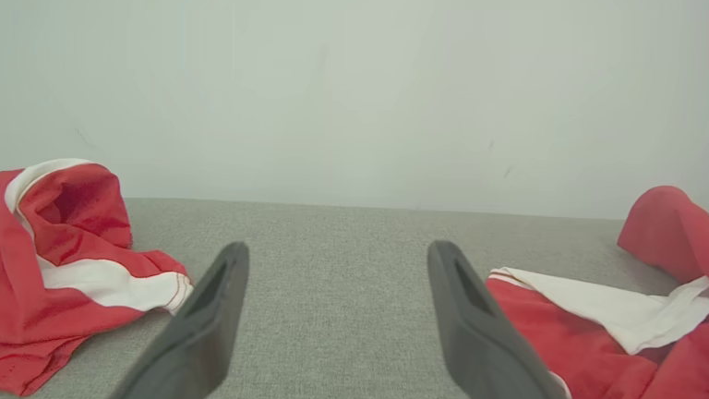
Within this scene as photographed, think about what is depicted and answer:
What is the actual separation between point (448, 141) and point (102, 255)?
1.506ft

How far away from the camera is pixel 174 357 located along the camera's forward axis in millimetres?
73

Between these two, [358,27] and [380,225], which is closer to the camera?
[380,225]

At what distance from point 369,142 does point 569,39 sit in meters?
0.279

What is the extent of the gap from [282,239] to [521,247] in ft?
0.701

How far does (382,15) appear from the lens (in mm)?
567

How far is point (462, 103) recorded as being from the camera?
0.610 meters

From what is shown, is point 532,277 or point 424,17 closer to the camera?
point 532,277

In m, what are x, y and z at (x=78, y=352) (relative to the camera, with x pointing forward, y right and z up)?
(0.251, -0.165, -0.091)

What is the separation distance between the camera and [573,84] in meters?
0.610

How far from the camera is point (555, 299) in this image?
302mm

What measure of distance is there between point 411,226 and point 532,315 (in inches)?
6.41

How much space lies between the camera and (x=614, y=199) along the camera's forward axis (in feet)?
2.201

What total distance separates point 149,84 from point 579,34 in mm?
547

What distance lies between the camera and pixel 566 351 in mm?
260

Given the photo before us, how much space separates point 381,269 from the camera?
1.151 ft

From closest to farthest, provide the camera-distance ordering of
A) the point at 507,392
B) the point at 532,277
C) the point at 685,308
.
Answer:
1. the point at 507,392
2. the point at 685,308
3. the point at 532,277

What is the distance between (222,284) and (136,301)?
0.716 ft

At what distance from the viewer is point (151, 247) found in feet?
1.196

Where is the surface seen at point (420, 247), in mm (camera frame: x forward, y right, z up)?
(390, 57, -43)

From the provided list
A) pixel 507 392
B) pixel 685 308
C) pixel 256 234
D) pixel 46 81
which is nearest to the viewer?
pixel 507 392

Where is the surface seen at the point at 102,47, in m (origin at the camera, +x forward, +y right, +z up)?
(0.558, -0.313, 0.189)

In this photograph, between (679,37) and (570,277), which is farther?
(679,37)
